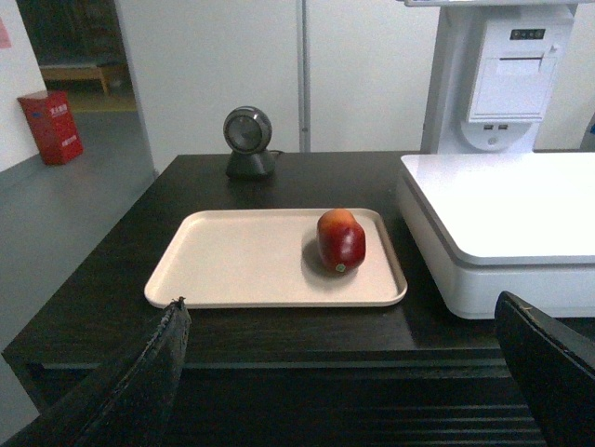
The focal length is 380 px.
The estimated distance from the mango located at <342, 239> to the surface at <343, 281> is 0.052 m.
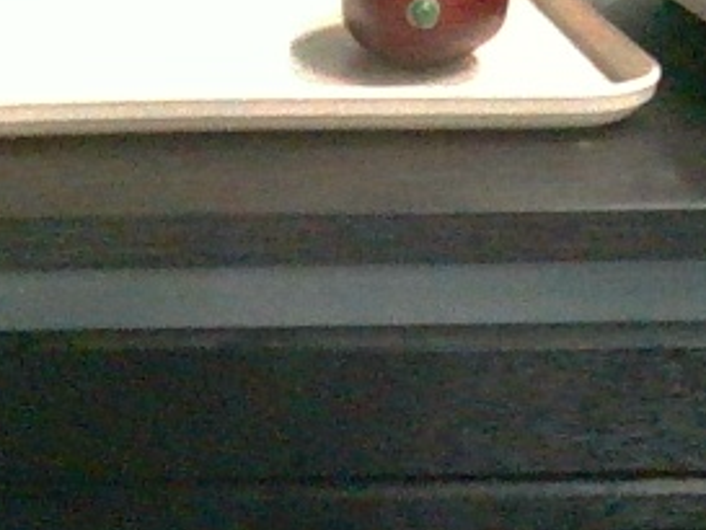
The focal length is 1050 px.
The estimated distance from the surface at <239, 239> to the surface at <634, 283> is 0.107 m.
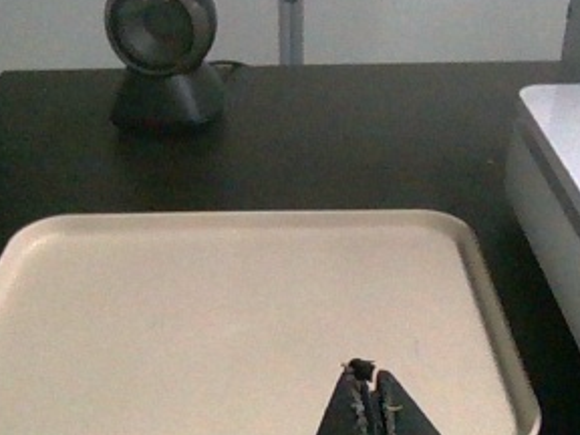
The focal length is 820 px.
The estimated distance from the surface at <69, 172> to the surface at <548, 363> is 0.397 m.
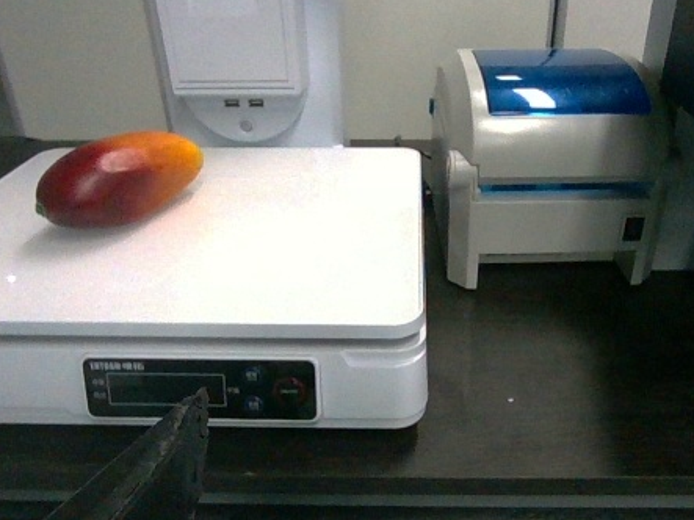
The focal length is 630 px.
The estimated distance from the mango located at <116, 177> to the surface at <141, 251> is 0.051 m.
